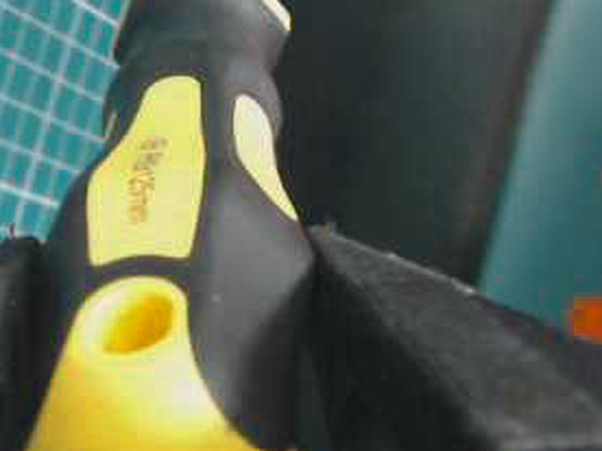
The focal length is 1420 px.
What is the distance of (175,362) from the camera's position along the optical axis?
12.4cm

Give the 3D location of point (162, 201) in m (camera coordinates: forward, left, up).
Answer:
(0.139, 0.014, 0.002)

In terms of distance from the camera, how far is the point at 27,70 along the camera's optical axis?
32.7 cm

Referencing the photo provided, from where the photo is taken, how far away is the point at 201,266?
0.13 metres

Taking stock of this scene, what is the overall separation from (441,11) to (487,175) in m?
0.07

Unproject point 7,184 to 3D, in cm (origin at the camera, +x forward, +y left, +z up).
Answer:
(33.1, 6.9, 1.0)

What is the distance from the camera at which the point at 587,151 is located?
0.55 metres

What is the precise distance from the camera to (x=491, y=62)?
0.54m

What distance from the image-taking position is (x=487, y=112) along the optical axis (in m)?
0.54

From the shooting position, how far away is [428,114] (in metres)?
0.54

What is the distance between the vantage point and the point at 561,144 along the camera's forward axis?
0.55 metres

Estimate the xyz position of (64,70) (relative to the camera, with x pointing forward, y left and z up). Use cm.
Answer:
(34.1, 5.7, 3.8)

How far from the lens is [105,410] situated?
0.12 metres
